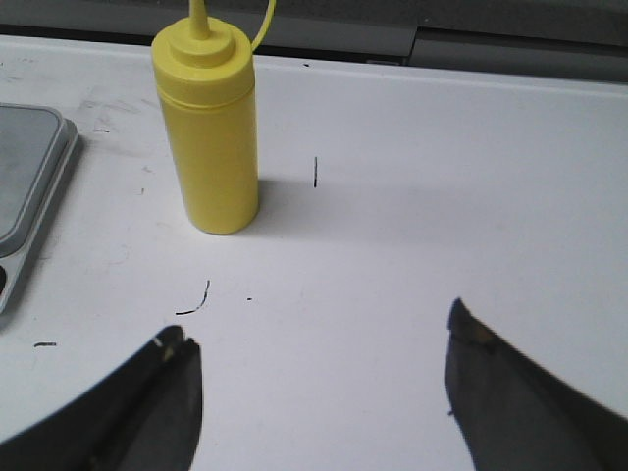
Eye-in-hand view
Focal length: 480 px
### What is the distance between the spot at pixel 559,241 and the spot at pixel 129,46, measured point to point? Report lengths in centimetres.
48.6

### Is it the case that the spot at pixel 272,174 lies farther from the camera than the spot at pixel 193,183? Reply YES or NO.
YES

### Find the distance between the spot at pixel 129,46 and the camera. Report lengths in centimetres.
54.0

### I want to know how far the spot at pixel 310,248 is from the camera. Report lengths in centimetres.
41.3

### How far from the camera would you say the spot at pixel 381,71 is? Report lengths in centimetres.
55.1

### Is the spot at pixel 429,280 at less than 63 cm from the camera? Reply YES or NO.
YES

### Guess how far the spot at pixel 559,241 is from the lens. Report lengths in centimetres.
43.7

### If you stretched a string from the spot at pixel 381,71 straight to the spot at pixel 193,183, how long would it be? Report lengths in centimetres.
29.3

